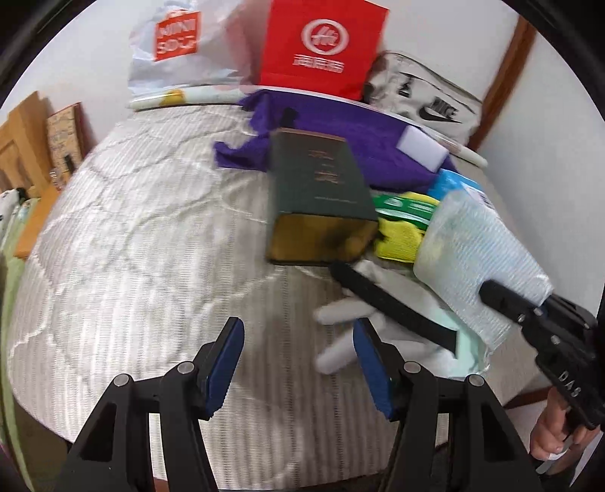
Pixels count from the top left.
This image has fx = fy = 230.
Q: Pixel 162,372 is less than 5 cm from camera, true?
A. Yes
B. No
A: B
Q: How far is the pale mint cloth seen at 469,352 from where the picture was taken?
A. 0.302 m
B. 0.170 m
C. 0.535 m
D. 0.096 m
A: B
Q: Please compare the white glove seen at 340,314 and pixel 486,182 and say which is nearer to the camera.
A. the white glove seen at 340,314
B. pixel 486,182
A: A
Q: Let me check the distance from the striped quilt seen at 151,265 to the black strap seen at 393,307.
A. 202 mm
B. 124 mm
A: A
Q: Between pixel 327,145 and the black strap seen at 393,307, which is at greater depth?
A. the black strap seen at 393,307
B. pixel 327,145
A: B
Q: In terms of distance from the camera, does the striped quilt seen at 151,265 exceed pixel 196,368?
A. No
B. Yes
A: B
